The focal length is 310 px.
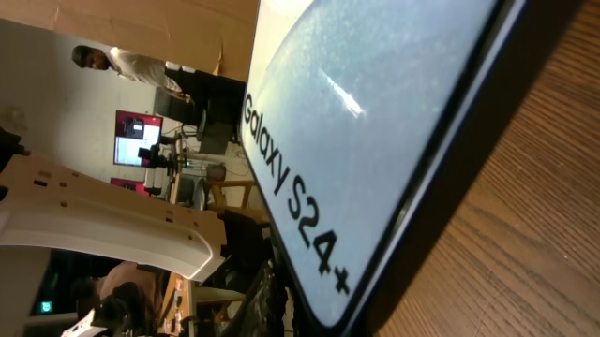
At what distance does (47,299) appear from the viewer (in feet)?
10.509

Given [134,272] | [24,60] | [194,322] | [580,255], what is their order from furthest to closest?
[24,60] → [134,272] → [194,322] → [580,255]

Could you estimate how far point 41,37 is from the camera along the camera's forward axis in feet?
9.279

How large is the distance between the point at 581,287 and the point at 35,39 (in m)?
3.930

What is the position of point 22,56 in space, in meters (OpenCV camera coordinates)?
(-2.587, -1.042, 2.836)

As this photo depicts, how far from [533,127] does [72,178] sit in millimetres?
370

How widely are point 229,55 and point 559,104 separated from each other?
0.693 meters

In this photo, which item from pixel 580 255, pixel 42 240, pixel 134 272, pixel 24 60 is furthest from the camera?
pixel 24 60

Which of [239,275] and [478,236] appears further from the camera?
[239,275]

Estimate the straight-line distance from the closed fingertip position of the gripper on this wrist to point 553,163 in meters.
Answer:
0.204

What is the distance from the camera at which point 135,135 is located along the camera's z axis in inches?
97.23

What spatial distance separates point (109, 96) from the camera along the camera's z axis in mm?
3124

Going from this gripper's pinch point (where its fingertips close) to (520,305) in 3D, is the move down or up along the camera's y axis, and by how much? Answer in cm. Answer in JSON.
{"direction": "down", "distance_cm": 6.2}

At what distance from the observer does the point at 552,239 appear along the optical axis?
197mm

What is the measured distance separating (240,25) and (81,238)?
0.616 m

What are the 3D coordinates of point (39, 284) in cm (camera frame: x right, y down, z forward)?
(-276.2, 125.6, 323.4)

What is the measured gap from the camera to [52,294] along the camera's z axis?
10.622ft

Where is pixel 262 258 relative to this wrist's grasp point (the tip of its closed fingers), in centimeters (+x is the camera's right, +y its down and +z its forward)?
(-4.0, 6.9, 24.9)

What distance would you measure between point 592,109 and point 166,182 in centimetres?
251.4

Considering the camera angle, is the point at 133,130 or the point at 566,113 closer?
the point at 566,113

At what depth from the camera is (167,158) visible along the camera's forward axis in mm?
2328

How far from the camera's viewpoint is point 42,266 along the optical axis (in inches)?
130.35

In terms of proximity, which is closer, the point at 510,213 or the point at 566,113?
the point at 566,113

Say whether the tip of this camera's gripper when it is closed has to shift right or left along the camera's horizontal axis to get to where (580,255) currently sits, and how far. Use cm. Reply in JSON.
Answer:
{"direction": "right", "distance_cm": 17.4}

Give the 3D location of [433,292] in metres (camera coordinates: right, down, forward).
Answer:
(0.122, 0.112, 0.270)

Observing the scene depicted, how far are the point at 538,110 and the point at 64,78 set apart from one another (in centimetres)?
380.5

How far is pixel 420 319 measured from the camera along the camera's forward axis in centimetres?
28.0
